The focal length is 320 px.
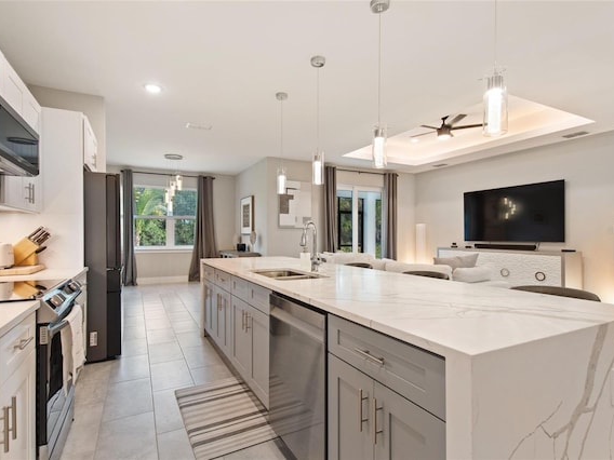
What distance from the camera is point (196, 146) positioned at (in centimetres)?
552

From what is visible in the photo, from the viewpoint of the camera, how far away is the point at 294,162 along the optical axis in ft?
21.8

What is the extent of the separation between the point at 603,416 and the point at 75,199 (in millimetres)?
3635

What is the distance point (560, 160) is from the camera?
535cm

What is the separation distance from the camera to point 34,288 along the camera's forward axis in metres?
1.79

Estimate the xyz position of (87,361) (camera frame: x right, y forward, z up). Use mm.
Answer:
(-2043, 2966, -1218)

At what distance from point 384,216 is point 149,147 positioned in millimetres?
5174

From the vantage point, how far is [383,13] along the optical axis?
86.8 inches

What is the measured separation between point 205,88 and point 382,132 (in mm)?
2060

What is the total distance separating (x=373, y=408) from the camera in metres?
1.14

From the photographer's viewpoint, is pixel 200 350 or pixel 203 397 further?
pixel 200 350

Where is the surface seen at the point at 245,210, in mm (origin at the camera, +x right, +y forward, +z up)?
(-1388, 7317, 454)

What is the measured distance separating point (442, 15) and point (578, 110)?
9.41 ft

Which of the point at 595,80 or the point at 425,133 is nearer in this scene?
the point at 595,80

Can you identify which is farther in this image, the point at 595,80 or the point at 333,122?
the point at 333,122

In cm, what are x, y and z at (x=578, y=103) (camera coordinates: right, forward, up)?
(305, 371, 143)

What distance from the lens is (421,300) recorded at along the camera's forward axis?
4.84 ft

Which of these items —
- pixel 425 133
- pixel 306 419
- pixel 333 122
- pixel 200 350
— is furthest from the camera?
pixel 425 133

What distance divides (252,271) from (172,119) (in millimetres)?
2710

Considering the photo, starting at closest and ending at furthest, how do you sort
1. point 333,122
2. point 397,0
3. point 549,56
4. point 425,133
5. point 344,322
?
point 344,322, point 397,0, point 549,56, point 333,122, point 425,133

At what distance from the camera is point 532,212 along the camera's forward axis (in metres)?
5.64

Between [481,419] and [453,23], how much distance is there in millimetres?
2518

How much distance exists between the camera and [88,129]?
9.96ft
